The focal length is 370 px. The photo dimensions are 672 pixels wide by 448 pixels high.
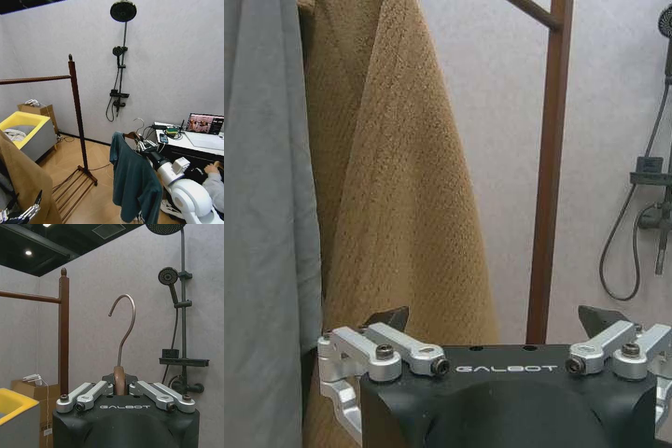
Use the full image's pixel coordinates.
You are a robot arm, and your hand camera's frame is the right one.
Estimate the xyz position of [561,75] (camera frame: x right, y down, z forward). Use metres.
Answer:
(0.247, -0.322, 0.785)

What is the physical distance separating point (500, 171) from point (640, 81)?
26.03 inches

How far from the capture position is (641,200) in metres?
1.372

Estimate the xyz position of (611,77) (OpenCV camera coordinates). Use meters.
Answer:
(0.647, -0.582, 1.409)

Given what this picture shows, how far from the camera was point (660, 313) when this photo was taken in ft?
4.485

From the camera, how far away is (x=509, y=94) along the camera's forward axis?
1624mm

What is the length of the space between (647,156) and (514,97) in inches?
24.14

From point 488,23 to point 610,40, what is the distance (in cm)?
55.0

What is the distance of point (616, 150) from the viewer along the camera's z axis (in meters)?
1.415

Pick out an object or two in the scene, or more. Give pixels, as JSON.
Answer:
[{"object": "grey jacket", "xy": [241, 225]}, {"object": "hanging tan coat", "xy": [404, 178]}]

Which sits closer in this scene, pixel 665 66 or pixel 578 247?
pixel 665 66

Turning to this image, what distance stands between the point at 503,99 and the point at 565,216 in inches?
23.30

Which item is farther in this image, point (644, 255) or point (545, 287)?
point (644, 255)

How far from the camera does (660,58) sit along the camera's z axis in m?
1.317

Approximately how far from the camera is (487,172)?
1.699 meters

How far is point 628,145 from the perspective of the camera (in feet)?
4.563

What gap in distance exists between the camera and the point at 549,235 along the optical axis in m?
0.813
